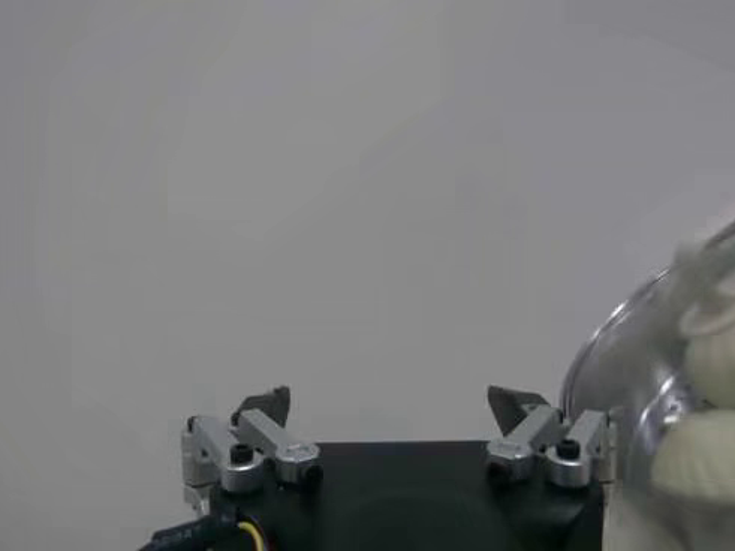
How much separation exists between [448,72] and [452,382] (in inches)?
13.96

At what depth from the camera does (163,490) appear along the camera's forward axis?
23.61 inches

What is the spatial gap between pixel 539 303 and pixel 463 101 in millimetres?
247

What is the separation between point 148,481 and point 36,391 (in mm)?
177

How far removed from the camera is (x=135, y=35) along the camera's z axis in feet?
1.85

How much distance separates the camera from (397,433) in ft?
1.93

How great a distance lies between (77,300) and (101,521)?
279 mm

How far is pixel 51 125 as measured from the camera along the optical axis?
572 mm

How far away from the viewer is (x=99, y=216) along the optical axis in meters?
0.58

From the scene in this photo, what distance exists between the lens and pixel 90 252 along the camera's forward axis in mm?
583

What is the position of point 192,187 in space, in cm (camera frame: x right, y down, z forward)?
(-20.5, -10.2, 57.5)

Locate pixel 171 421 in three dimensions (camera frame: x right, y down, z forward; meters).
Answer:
(-0.239, 0.178, 0.594)

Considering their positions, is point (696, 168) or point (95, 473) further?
point (95, 473)

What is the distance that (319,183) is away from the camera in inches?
22.25

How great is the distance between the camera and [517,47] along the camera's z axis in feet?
1.80

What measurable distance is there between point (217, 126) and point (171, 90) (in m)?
0.07

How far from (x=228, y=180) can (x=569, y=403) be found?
0.43 meters

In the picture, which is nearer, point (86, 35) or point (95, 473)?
point (86, 35)

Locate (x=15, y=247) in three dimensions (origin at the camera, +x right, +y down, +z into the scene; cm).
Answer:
(-42.3, -3.3, 58.3)

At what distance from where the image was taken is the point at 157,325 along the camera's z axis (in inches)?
23.13
